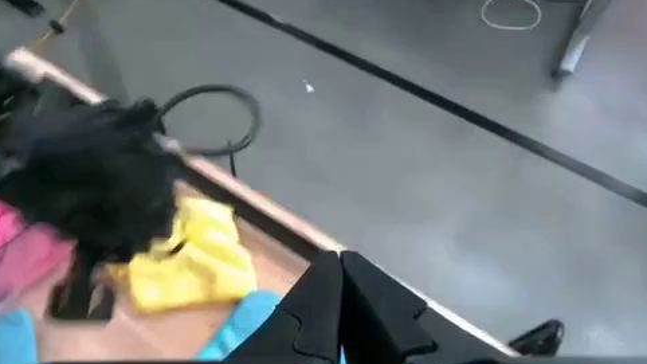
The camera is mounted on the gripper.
(1) I want to know how far point (x=636, y=204) is from the camera.
(1) 3.51 meters
(2) 6.97 meters
(3) 1.77 meters
(4) 13.84 meters
Solution: 3
(2) Distance of point (x=179, y=70) from the lens?
(1) 2.05 meters
(2) 0.96 meters
Solution: 1
(3) Point (x=416, y=216) or point (x=250, y=24), farther from camera?
(1) point (x=416, y=216)
(2) point (x=250, y=24)
Solution: 2
(4) depth of point (x=341, y=89)
(1) 2.04 meters
(2) 3.15 meters
(3) 4.87 meters
Solution: 1
(5) How far into the scene is point (x=187, y=27), counting from the camera?
(1) 3.85 meters
(2) 1.31 meters
(3) 0.77 meters
(4) 2.25 meters
Solution: 4
(6) What's the camera depth reading for point (x=375, y=196)?
(1) 1.69 meters
(2) 0.49 meters
(3) 0.74 meters
(4) 1.12 meters
Solution: 1
(7) In the actual world, point (x=187, y=27) is how far from point (x=416, y=216)?
(1) 1.53 meters
(2) 2.40 meters
Solution: 1
(8) Any idea how far point (x=341, y=89) is from point (x=636, y=204)?
(1) 1.29 meters
(2) 0.78 meters
Solution: 1
